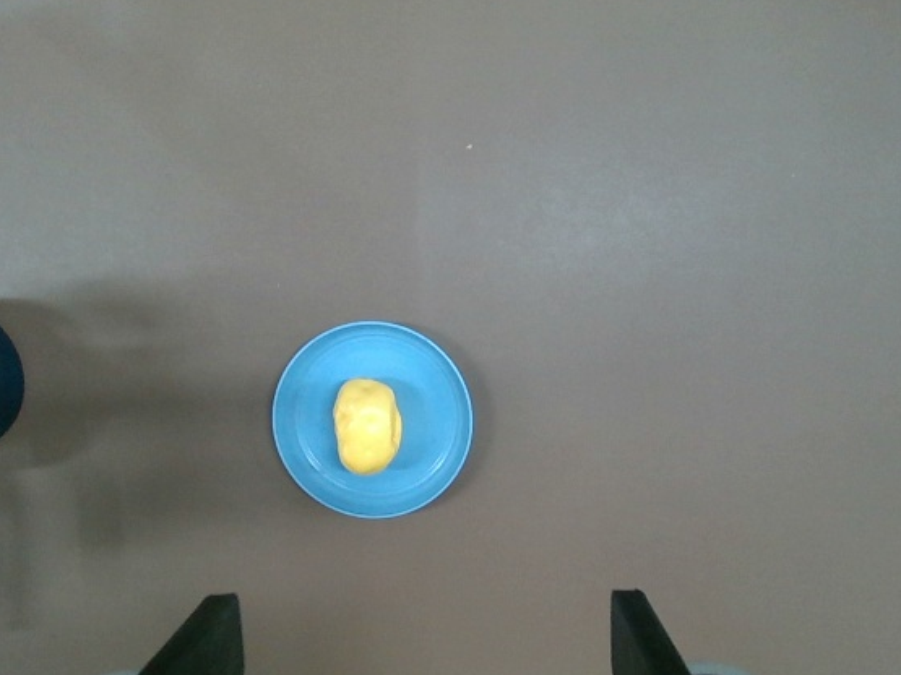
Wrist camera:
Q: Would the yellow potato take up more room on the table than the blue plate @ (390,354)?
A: No.
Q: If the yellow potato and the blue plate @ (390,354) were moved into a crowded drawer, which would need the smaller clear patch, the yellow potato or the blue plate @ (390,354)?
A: The yellow potato.
